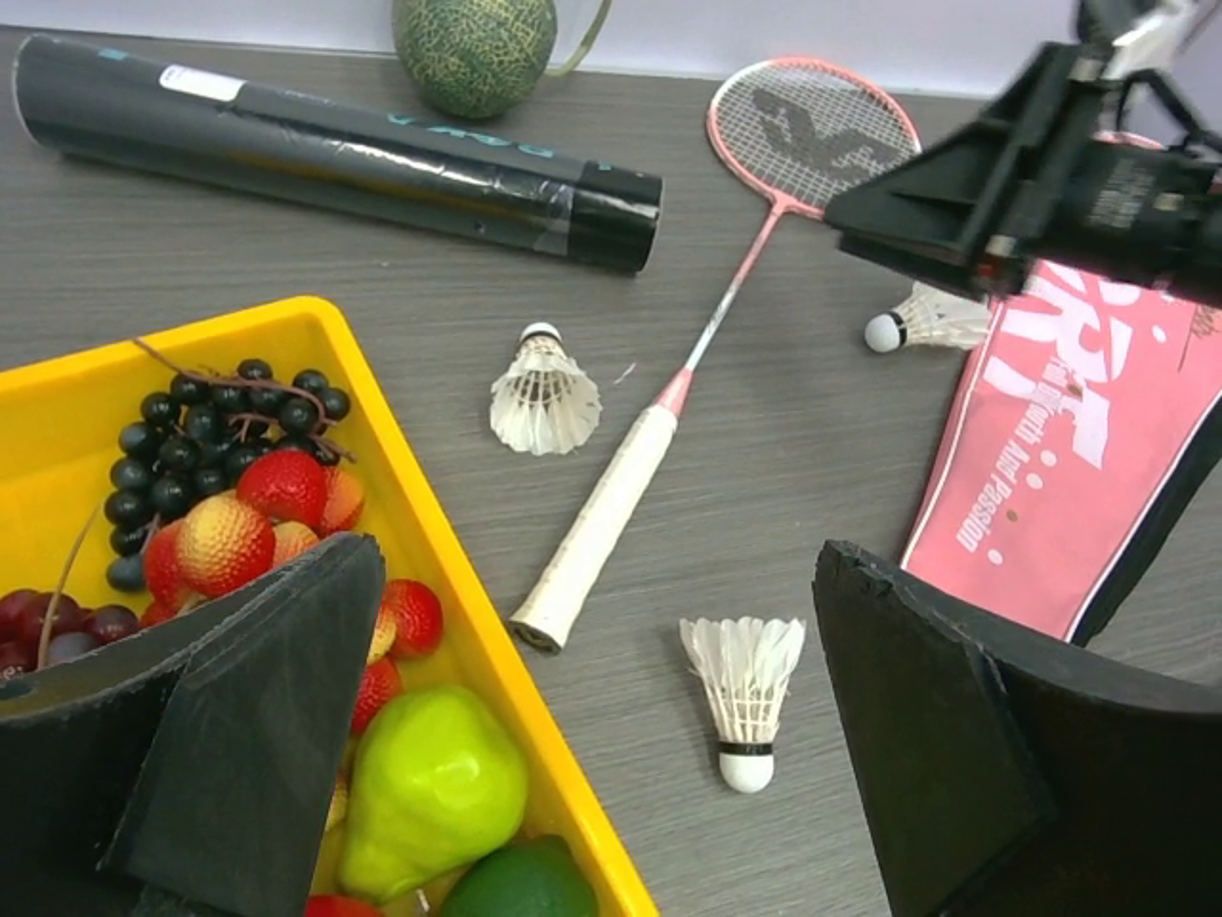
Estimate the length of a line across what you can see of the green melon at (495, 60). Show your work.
Actual span: about 10.4 cm
Opposite edges: (401, 60), (548, 60)
Span in pixels = 548 - 401 = 147 px
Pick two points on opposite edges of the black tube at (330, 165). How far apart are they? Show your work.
Actual span: about 6.2 cm
Opposite edges: (322, 205), (344, 106)
Span in pixels = sqrt((344 - 322)^2 + (205 - 106)^2) = 101 px
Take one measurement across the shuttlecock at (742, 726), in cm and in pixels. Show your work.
Actual span: about 8.2 cm
Opposite edges: (742, 619), (742, 791)
Span in pixels = 791 - 619 = 172 px
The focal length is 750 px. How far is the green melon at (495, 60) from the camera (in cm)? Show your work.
Distance from the camera = focal length * actual span / span in pixels = 750 * 10.4 / 147 = 53.1 cm
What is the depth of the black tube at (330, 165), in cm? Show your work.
Distance from the camera = focal length * actual span / span in pixels = 750 * 6.2 / 101 = 46.0 cm
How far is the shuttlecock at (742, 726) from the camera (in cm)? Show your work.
Distance from the camera = focal length * actual span / span in pixels = 750 * 8.2 / 172 = 35.8 cm
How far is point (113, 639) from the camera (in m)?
0.288
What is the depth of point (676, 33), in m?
0.670
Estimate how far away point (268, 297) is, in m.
0.462
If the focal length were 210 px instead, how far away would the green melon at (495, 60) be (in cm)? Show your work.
Distance from the camera = focal length * actual span / span in pixels = 210 * 10.4 / 147 = 14.9 cm
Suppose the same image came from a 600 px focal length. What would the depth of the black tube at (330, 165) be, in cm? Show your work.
Distance from the camera = focal length * actual span / span in pixels = 600 * 6.2 / 101 = 36.8 cm
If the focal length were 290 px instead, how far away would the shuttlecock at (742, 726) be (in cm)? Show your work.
Distance from the camera = focal length * actual span / span in pixels = 290 * 8.2 / 172 = 13.8 cm
